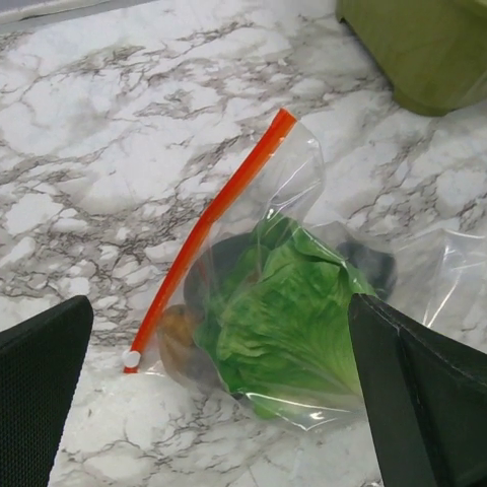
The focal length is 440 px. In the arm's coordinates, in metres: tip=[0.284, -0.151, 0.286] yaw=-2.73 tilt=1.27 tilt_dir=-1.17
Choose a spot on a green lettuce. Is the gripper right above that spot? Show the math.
Green lettuce: pixel (271, 335)
Spot straight below the gripper: (213, 370)
Offset right in the image: about 0.037 m
Offset up in the image: about 0.018 m
Image right, in the arm's axes = (cos(yaw), sin(yaw)) = (cos(-2.73), sin(-2.73)) = (-0.916, -0.400)
Image up, in the arm's axes = (-sin(yaw), cos(yaw)) = (0.400, -0.916)
Move = offset right * image right + offset up * image up = 0.037 * (-0.916, -0.400) + 0.018 * (0.400, -0.916) = (-0.027, -0.031) m
Target = tip + move = (0.284, -0.151) + (-0.027, -0.031) = (0.257, -0.182) m
Distance to move = sqrt((-0.027)^2 + (-0.031)^2) = 0.041 m
Lined up (within 0.02 m)? 0.041 >= 0.02, so no
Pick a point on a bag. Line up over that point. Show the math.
Bag: pixel (245, 335)
Spot straight below the gripper: (213, 370)
Offset right in the image: about 0.020 m
Offset up in the image: about 0.019 m
Image right, in the arm's axes = (cos(yaw), sin(yaw)) = (cos(-2.73), sin(-2.73)) = (-0.916, -0.400)
Image up, in the arm's axes = (-sin(yaw), cos(yaw)) = (0.400, -0.916)
Move = offset right * image right + offset up * image up = 0.020 * (-0.916, -0.400) + 0.019 * (0.400, -0.916) = (-0.011, -0.025) m
Target = tip + move = (0.284, -0.151) + (-0.011, -0.025) = (0.273, -0.176) m
Distance to move = sqrt((-0.011)^2 + (-0.025)^2) = 0.027 m
Lined up before the move (within 0.02 m)? 0.027 >= 0.02, so no
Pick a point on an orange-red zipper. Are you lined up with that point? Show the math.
Orange-red zipper: pixel (283, 122)
Spot straight below the gripper: (213, 370)
Offset right in the image: about 0.041 m
Offset up in the image: about 0.144 m
Image right, in the arm's axes = (cos(yaw), sin(yaw)) = (cos(-2.73), sin(-2.73)) = (-0.916, -0.400)
Image up, in the arm's axes = (-sin(yaw), cos(yaw)) = (0.400, -0.916)
Move = offset right * image right + offset up * image up = 0.041 * (-0.916, -0.400) + 0.144 * (0.400, -0.916) = (0.020, -0.148) m
Target = tip + move = (0.284, -0.151) + (0.020, -0.148) = (0.304, -0.299) m
Distance to move = sqrt(0.020^2 + (-0.148)^2) = 0.149 m
Lined up (within 0.02 m)? 0.149 >= 0.02, so no
